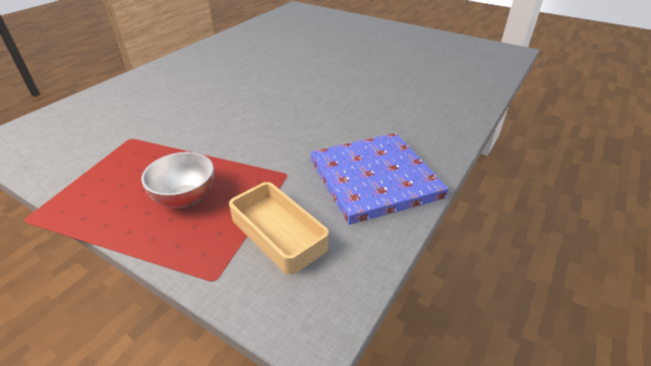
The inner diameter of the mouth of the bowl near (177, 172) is 10.8 cm.
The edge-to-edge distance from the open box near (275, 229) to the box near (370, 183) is 5.5 cm.
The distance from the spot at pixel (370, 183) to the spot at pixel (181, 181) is 34.1 cm.
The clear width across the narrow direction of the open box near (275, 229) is 7.2 cm.
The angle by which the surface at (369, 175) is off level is 0 deg.
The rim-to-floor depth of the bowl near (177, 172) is 5.2 cm.
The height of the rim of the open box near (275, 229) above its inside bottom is 3.1 cm.
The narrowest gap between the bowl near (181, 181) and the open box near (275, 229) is 4.7 cm.
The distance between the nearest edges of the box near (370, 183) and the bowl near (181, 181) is 18.8 cm.
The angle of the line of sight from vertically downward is 50 deg.
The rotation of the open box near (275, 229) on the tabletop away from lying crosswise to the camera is 48 deg.
